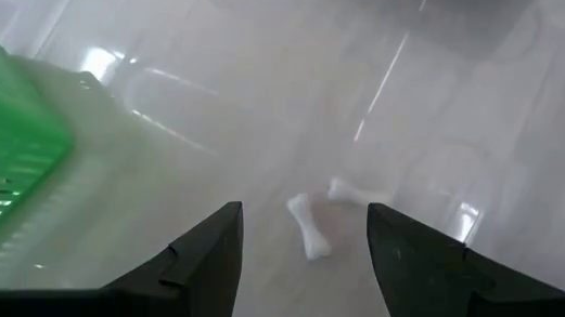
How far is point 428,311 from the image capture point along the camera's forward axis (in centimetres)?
7.3

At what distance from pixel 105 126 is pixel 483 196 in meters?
0.168

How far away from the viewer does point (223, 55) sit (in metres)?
0.165

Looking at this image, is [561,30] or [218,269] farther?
[561,30]

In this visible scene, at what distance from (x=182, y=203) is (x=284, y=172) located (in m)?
0.047

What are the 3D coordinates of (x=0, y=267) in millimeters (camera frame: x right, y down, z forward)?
(-138, 54, 168)

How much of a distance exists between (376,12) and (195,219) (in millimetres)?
118

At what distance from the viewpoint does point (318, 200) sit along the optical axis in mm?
138

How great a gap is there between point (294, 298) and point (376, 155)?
0.063m

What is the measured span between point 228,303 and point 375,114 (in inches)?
3.62

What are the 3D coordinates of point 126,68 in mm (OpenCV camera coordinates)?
(-80, -46, 178)

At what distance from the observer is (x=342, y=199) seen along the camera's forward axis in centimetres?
13.6

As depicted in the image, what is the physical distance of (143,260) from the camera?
15.0 cm

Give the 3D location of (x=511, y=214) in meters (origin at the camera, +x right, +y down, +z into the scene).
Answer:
(0.078, 0.019, 0.121)

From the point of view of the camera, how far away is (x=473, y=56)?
0.137 meters

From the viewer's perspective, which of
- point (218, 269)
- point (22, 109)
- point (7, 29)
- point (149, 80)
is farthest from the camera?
point (7, 29)

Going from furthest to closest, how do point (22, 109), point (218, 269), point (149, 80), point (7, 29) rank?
point (7, 29), point (149, 80), point (22, 109), point (218, 269)

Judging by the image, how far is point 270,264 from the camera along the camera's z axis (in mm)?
137

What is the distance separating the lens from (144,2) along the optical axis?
7.30 inches

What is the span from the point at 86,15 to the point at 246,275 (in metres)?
0.169

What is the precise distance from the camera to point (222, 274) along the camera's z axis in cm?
7.9

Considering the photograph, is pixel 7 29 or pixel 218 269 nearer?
pixel 218 269

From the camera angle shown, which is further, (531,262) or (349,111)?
(349,111)
